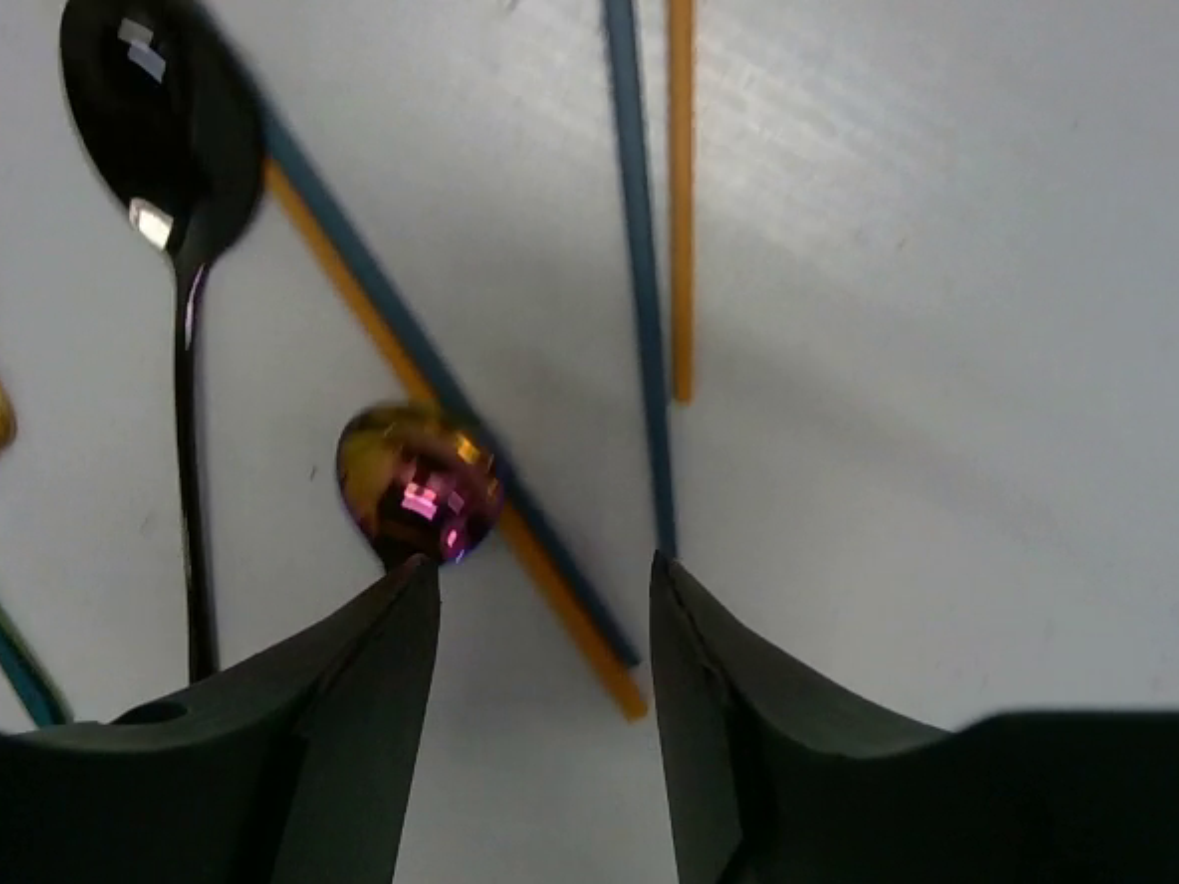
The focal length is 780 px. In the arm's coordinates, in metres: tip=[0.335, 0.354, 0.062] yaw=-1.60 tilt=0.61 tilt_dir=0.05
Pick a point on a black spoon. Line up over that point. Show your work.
Black spoon: at (162, 98)
Going straight down, the gripper lands at: (560, 504)
Gap right in the picture ≈ -0.076 m
Gap up in the picture ≈ 0.088 m
Picture right, in the arm's axes = (cos(yaw), sin(yaw)) = (cos(-1.60), sin(-1.60)) = (-0.029, -1.000)
Picture up, in the arm's axes = (-sin(yaw), cos(yaw)) = (1.000, -0.029)
Move = gap right · picture right + gap up · picture up = -0.076 · (-0.029, -1.000) + 0.088 · (1.000, -0.029) = (0.090, 0.073) m
Target = tip + move = (0.335, 0.354) + (0.090, 0.073) = (0.425, 0.427) m
Distance to move = √(0.090² + 0.073²) = 0.116 m
Lined up to begin with (within 0.02 m)? 0.116 ≥ 0.02, so no
